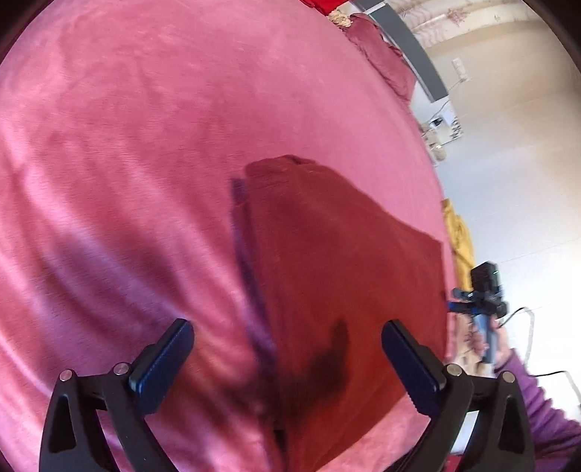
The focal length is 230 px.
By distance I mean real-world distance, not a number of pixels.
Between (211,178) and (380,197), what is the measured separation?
0.722 ft

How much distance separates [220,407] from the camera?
88mm

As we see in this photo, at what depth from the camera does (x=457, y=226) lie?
2.364ft

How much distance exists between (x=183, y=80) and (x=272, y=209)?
0.115 m

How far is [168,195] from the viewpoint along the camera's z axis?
10.2 centimetres

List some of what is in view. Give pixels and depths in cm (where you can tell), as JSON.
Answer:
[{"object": "yellow cloth", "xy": [458, 235], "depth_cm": 71.2}, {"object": "purple sleeve", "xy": [545, 413]}, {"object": "dark red garment", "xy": [329, 272]}, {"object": "red cloth", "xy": [325, 0]}, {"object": "pink pillow", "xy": [381, 63], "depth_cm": 99.9}, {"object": "pink bedspread", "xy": [143, 141], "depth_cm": 9.8}]

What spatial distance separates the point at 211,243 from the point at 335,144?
0.594 ft

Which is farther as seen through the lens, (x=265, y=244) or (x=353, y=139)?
(x=353, y=139)

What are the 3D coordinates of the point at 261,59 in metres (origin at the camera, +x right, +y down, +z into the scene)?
(-0.031, -0.190, 0.192)

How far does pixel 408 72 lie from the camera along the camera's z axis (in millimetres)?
1133

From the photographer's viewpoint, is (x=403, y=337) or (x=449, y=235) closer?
(x=403, y=337)

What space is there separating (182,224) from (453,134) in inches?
86.85

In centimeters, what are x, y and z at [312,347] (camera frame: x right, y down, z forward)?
(1.3, 6.6, 12.7)

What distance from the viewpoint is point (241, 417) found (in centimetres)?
9.2

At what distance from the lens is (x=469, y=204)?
1464 millimetres

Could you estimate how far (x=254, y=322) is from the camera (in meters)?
0.116

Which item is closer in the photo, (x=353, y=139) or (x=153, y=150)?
(x=153, y=150)

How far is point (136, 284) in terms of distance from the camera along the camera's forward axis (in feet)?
0.269
